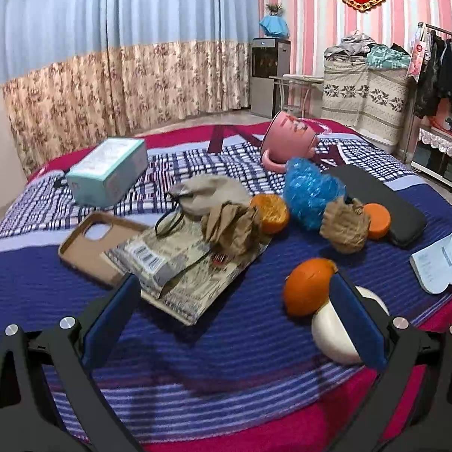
Input: Measure how far the tipped pink mug near (287, 139) and the tan phone case near (95, 242) are from each other.
Output: Roughly 10.8 inches.
Input: Work out how far the striped blanket near (233, 347) is from the beige cloth near (210, 192).
Output: Looks like 6.3 inches.
Input: Depth to the beige cloth near (210, 192), please.
Output: That's 9.8 inches.
Input: Does the tipped pink mug near (287, 139) surpass 2 inches in width? Return a boolean.
Output: true
Input: What is the depth value of the teal box near (107, 172)?
Output: The camera is 9.4 inches from the teal box near (107, 172).
Input: The striped blanket near (233, 347) vs the tipped pink mug near (287, 139), which is nearer the lens?
Output: Looks like the striped blanket.
Input: How far does the teal box near (107, 172) sit from the printed flat package near (177, 271)?
Output: Around 6.2 inches, point to point.
